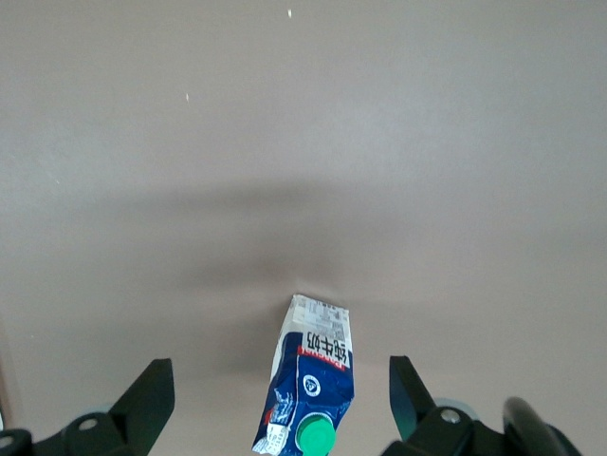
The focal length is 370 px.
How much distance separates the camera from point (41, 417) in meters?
0.53

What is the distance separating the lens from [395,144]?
45.2cm

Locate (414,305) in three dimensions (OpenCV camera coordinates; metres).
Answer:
(0.144, 0.100, 0.484)

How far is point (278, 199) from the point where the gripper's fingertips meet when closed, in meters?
0.32

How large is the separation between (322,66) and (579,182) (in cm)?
34.6

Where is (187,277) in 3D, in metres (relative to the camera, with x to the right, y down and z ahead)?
(-0.158, 0.065, 0.490)

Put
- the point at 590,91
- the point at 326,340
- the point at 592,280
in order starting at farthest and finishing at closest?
1. the point at 592,280
2. the point at 590,91
3. the point at 326,340

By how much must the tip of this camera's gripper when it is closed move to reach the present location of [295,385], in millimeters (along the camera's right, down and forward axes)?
(2, 72, 147)

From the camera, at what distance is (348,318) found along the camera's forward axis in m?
0.47

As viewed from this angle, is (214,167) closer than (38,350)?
Yes

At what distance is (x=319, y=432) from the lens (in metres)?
0.30

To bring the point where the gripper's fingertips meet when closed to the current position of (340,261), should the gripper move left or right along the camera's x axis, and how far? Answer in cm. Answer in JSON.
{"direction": "right", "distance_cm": 5.5}

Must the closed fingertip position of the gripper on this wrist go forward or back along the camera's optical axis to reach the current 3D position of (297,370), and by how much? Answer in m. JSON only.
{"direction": "forward", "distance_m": 0.154}

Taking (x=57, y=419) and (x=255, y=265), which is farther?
(x=57, y=419)

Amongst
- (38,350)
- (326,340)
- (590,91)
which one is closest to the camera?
(326,340)

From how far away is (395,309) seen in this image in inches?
19.12

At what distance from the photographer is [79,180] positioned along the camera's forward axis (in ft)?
1.55

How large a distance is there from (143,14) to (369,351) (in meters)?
0.51

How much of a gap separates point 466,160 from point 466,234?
0.09 metres

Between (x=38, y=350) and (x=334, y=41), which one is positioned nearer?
(x=334, y=41)

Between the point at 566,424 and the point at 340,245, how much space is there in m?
0.40

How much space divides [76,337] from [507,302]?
1.937 feet

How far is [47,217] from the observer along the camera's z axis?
483mm

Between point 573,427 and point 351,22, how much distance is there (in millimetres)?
610

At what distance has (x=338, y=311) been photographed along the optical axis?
474 millimetres

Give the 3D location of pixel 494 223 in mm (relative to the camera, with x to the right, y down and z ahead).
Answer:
(239, -7, 462)

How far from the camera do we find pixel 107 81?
45.2 centimetres
